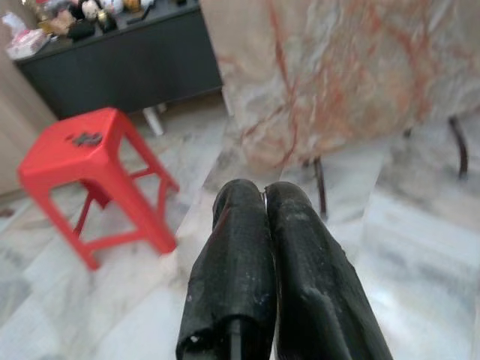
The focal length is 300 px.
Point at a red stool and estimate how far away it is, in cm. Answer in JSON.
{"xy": [55, 161], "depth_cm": 80.7}
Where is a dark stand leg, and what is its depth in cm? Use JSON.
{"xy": [454, 123], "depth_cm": 89.5}
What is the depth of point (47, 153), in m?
0.849
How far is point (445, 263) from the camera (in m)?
0.791
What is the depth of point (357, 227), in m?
0.916
